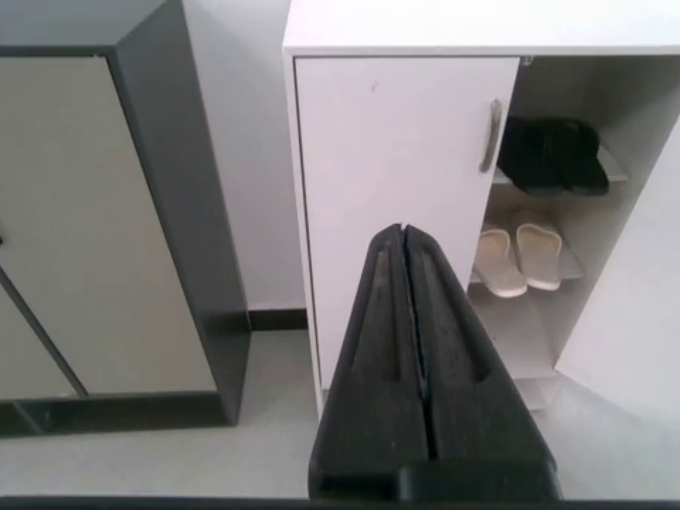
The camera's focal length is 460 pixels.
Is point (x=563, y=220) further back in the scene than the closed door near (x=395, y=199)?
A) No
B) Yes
B

